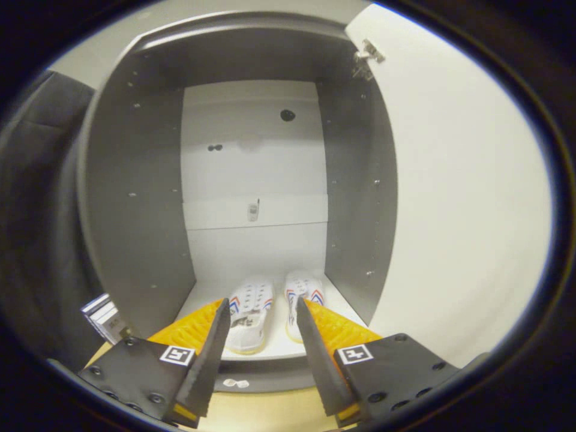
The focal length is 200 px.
[INFO] depth of the spot at pixel (330, 153) (centimetres): 41.5
[INFO] depth of the spot at pixel (172, 177) (centimetres): 33.8
[INFO] the spot at pixel (197, 306) distance from viewpoint (centimetres): 32.6
[INFO] the spot at pixel (339, 216) depth (from camera) (centimetres): 40.2
[INFO] the spot at pixel (255, 114) depth value (centimetres): 40.7
[INFO] foreground pick, the spot at pixel (178, 246) vs the spot at pixel (326, 143): spot at pixel (178, 246)
